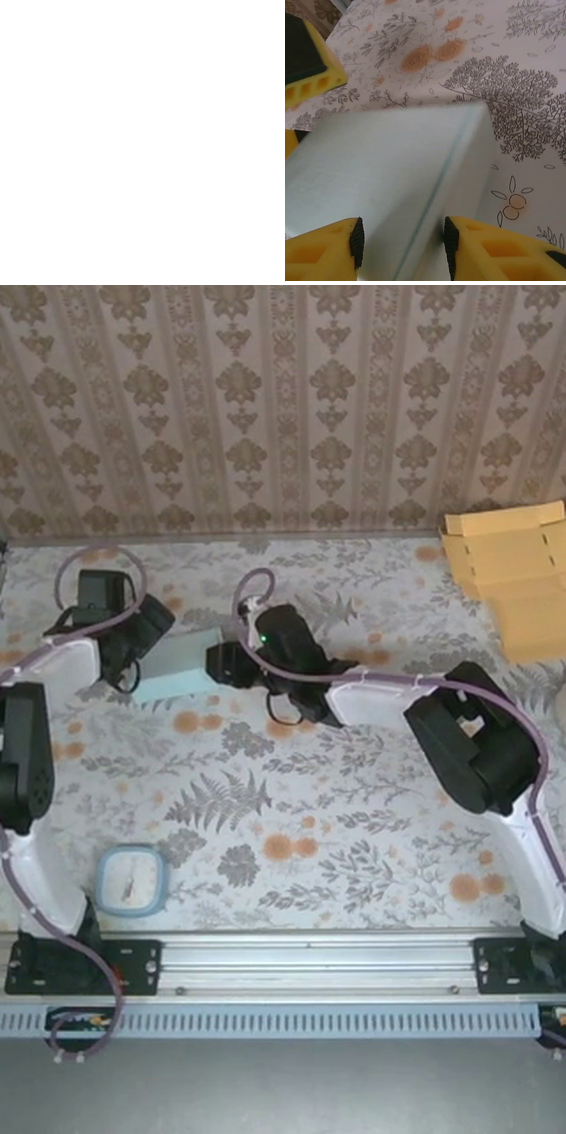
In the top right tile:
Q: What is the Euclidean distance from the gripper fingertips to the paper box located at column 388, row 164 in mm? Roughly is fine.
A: ~40 millimetres
